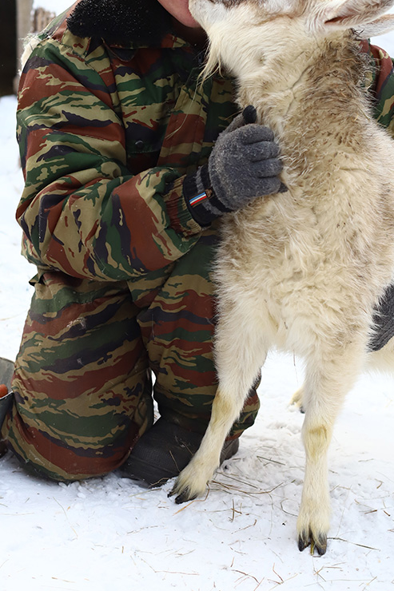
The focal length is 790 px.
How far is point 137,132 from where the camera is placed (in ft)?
7.82

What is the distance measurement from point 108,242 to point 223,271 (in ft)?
1.25

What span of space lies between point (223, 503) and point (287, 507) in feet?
0.64

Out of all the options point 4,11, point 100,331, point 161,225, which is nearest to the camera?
point 161,225

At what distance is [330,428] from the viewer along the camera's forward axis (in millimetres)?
2268

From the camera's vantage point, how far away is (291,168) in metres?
2.14

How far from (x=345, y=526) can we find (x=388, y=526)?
134 mm

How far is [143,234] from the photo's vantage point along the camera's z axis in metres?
2.07

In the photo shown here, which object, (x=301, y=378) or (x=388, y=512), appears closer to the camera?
(x=388, y=512)

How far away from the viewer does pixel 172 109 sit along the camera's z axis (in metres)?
2.39

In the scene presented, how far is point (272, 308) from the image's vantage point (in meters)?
2.20

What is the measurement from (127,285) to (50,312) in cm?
25

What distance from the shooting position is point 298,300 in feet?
6.99

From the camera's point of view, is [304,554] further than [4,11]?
No

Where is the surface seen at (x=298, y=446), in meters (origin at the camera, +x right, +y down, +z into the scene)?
(0.36, 0.54, 2.87)

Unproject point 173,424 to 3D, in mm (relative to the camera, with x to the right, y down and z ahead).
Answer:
(-78, 413, 2559)

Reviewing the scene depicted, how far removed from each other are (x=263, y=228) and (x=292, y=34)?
561mm

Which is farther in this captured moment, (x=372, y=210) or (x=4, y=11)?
(x=4, y=11)

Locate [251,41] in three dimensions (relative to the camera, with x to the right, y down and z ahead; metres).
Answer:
(0.16, -0.72, 2.20)

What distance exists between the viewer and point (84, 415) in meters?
2.41

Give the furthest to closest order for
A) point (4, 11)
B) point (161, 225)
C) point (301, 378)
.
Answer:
1. point (4, 11)
2. point (301, 378)
3. point (161, 225)

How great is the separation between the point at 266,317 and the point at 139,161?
65cm

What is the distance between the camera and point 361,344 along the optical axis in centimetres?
222
